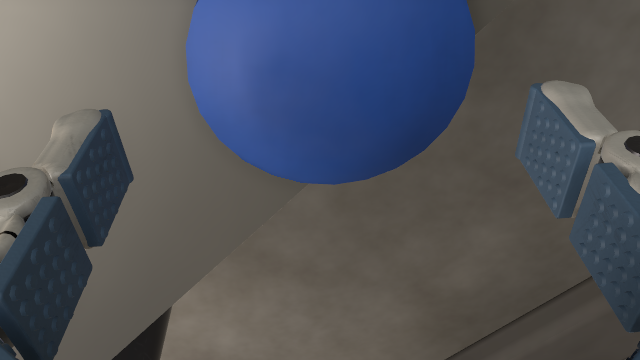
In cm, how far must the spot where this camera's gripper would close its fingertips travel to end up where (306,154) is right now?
3.6

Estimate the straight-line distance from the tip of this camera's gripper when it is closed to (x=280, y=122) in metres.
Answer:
0.029

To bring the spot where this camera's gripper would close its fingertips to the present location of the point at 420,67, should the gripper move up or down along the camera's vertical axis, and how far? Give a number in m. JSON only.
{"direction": "up", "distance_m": 0.021}

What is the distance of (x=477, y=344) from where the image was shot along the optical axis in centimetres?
41.5

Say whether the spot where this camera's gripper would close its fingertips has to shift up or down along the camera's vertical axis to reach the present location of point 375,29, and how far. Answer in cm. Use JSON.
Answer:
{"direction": "up", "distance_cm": 3.0}

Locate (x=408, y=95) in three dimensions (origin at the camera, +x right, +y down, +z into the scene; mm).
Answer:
(28, -26, 162)

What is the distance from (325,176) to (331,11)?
6.3 centimetres

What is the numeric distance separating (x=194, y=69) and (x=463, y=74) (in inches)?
3.48

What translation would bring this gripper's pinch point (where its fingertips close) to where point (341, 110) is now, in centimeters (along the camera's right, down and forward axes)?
(0.6, -0.8, 1.9)

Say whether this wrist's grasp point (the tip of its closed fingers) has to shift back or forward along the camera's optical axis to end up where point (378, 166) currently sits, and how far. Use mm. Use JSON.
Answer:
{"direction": "forward", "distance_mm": 48}

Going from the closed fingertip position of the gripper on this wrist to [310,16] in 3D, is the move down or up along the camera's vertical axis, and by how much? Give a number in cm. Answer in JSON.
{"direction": "up", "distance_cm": 3.3}

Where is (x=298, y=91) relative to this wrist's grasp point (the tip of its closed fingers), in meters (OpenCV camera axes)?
(-0.007, -0.013, 0.017)

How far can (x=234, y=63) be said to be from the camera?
0.158 m

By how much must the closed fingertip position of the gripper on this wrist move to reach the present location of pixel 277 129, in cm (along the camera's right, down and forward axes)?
(-1.4, -0.3, 2.7)

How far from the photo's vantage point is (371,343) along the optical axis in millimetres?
1618

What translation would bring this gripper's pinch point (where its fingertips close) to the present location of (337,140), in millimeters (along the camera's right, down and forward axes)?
(5, 1, 29)

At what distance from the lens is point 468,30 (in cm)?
16.5

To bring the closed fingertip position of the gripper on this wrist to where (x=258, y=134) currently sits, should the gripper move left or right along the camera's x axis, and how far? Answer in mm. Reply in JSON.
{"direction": "left", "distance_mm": 21}

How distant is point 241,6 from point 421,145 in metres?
0.080

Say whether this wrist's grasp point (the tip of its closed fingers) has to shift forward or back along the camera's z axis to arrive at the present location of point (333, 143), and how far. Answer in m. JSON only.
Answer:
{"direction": "forward", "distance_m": 0.030}
